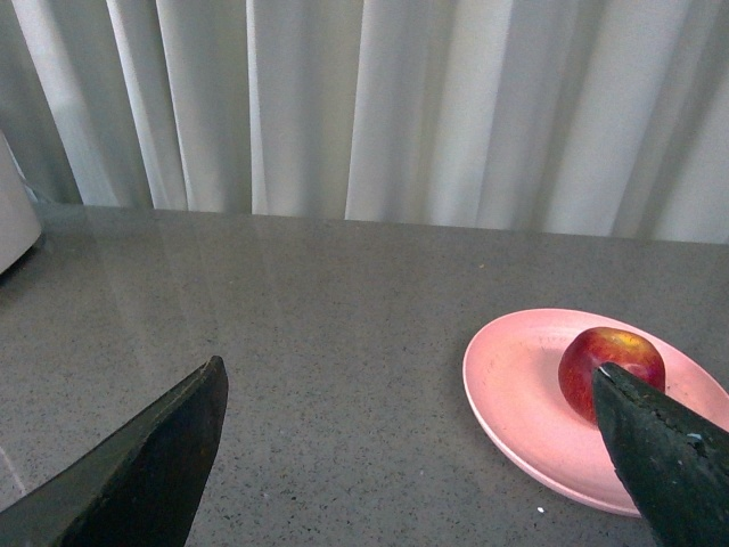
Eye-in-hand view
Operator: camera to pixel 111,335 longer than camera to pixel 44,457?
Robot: yes
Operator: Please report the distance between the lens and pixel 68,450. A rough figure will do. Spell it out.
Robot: three hundred sixty millimetres
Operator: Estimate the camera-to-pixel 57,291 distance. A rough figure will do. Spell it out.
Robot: five hundred sixty-one millimetres
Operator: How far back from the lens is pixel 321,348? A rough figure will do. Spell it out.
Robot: four hundred sixty-nine millimetres
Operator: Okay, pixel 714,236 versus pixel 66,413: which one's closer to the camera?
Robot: pixel 66,413
